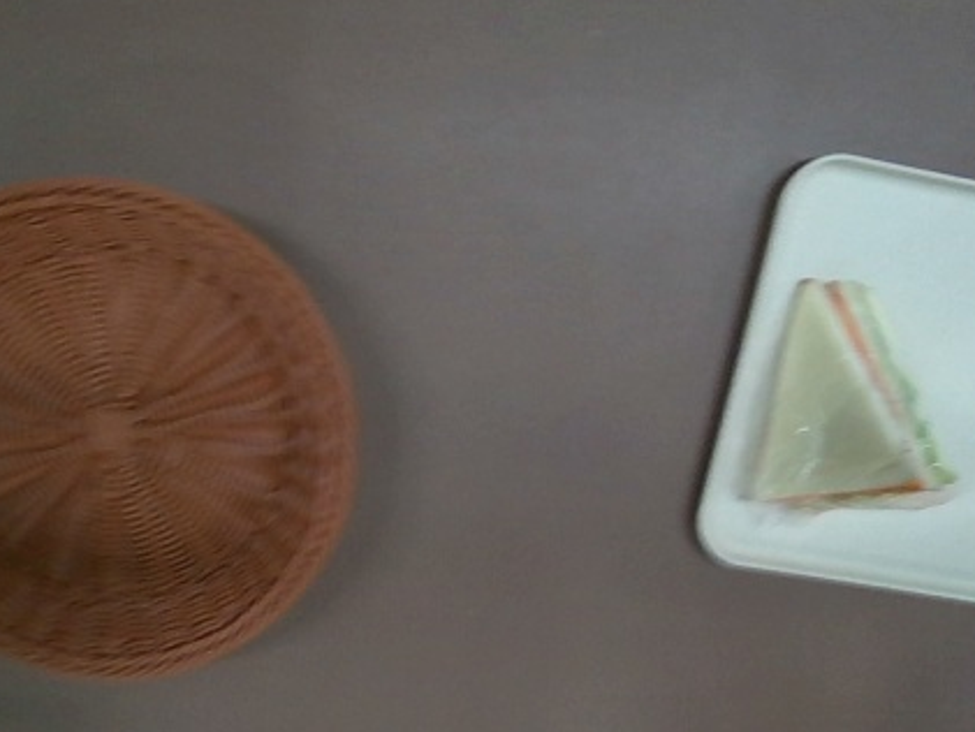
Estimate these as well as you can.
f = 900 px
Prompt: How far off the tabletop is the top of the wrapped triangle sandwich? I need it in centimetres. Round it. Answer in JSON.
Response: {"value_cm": 3}

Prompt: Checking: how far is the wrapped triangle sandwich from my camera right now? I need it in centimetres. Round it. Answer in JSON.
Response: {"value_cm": 57}

